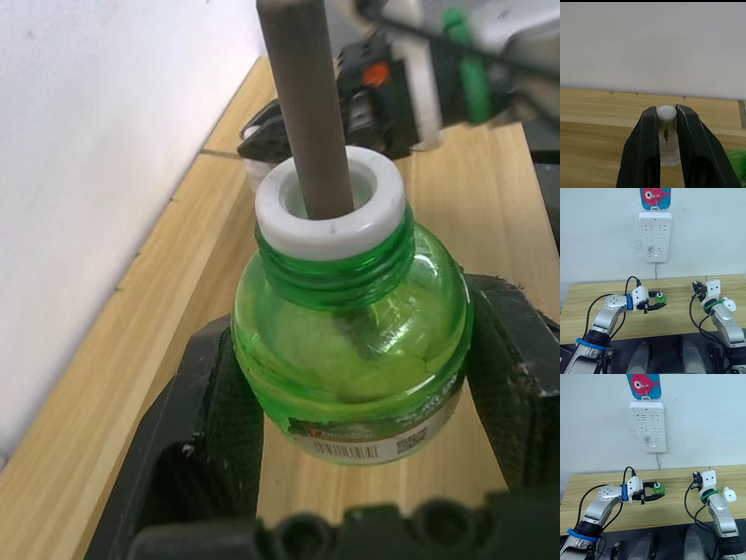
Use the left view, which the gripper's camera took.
Please work out how wide the green liquid bottle located at column 351, row 362 is. Report lengths in centimeters. Tell me briefly.
Answer:
Just about 4.0 centimeters.
Find the distance between the green liquid bottle located at column 351, row 362 and the camera. Report lengths in centimeters. Tell me briefly.
Answer:
Somewhere near 7.1 centimeters.
